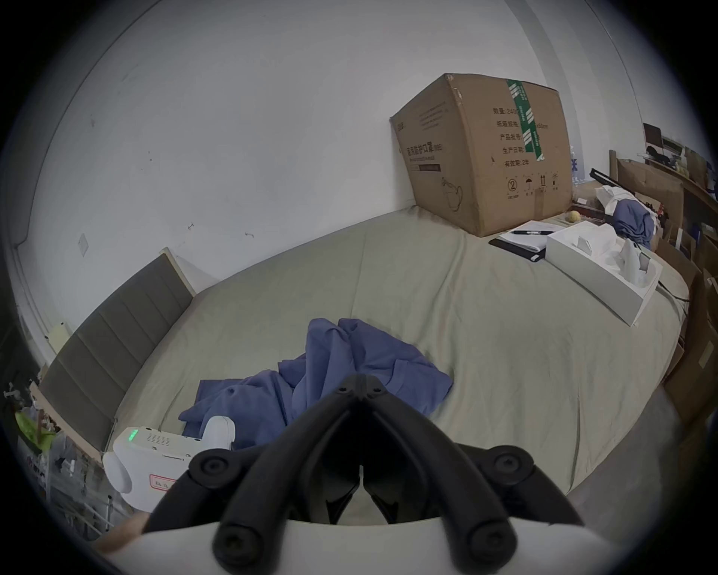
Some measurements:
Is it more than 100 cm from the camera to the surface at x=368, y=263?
no

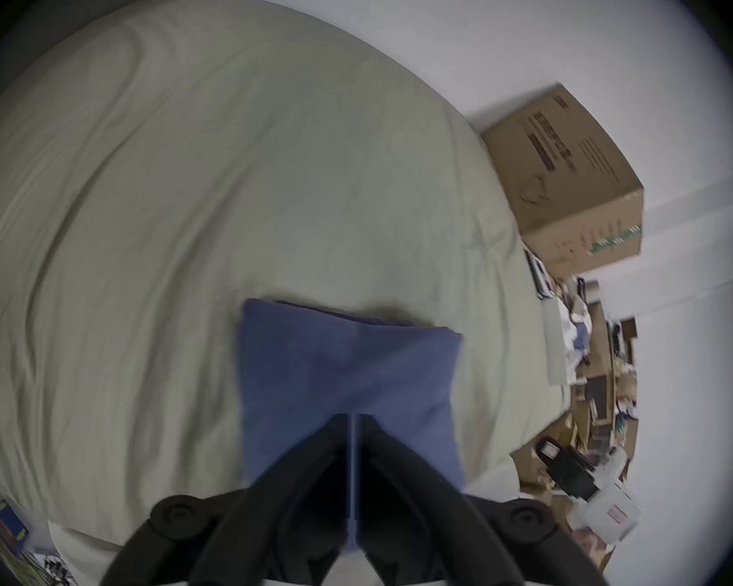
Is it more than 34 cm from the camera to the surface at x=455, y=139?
yes

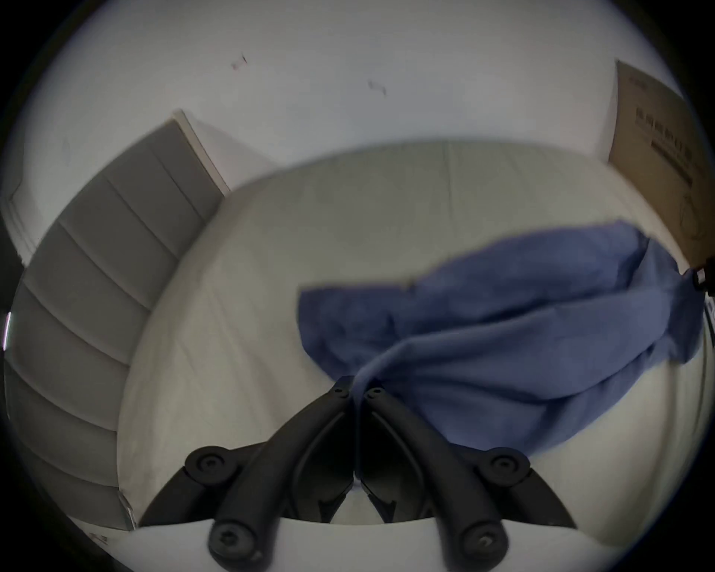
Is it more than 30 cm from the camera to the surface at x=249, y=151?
yes

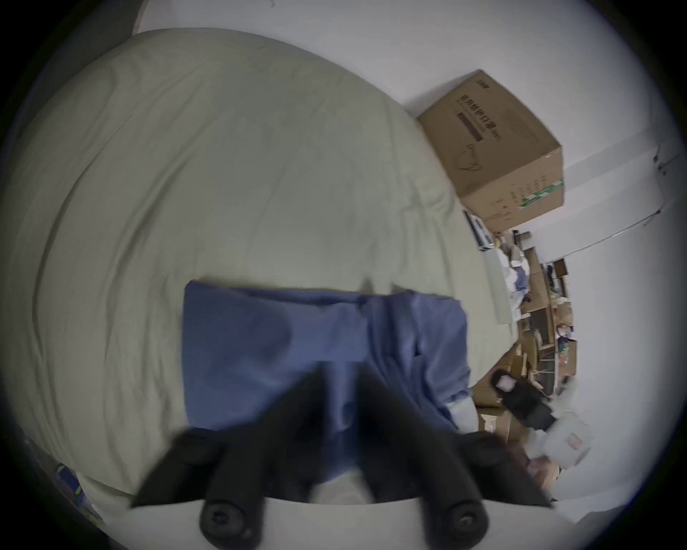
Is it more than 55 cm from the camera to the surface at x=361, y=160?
no

